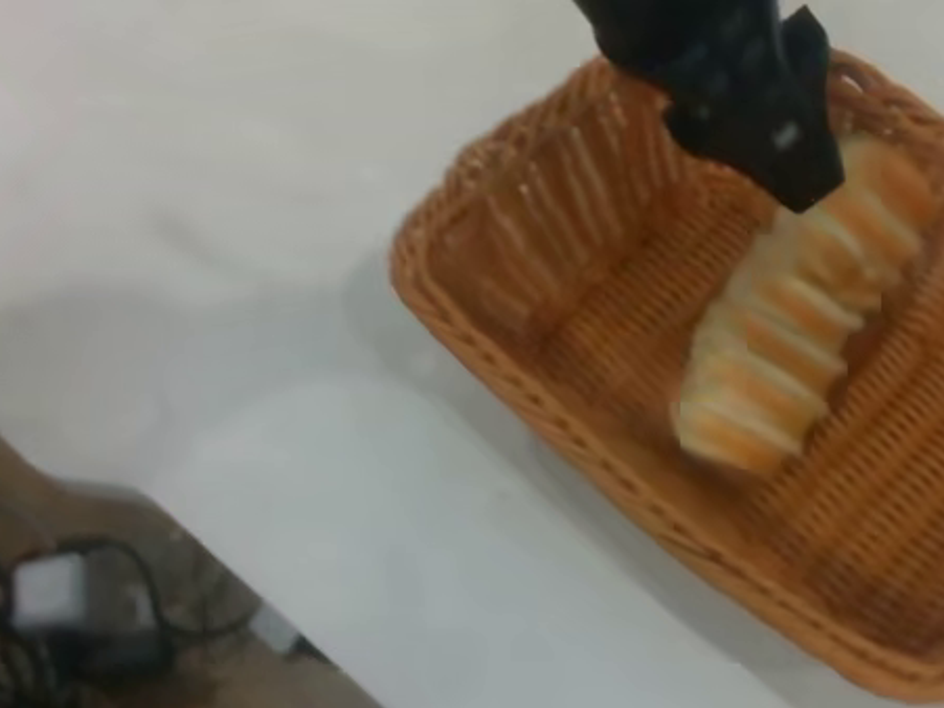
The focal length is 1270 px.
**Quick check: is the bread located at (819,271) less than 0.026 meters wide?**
No.

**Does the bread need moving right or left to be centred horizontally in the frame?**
Left.

